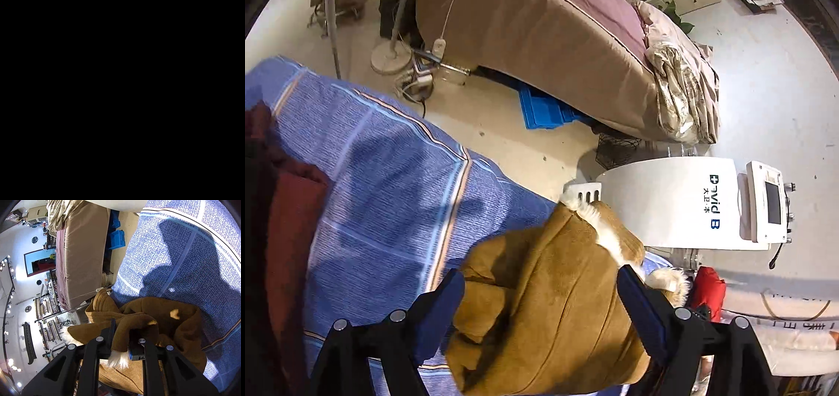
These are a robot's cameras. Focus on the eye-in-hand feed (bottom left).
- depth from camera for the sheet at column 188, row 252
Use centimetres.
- The estimated depth of the sheet at column 188, row 252 from the camera is 8 centimetres.
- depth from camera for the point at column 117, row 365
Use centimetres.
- The estimated depth of the point at column 117, row 365 from the camera is 7 centimetres.
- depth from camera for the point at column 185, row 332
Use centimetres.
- The estimated depth of the point at column 185, row 332 from the camera is 9 centimetres.
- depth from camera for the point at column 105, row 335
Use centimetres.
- The estimated depth of the point at column 105, row 335 from the camera is 9 centimetres.
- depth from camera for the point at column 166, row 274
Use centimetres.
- The estimated depth of the point at column 166, row 274 from the camera is 11 centimetres.
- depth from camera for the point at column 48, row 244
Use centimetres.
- The estimated depth of the point at column 48, row 244 from the camera is 284 centimetres.
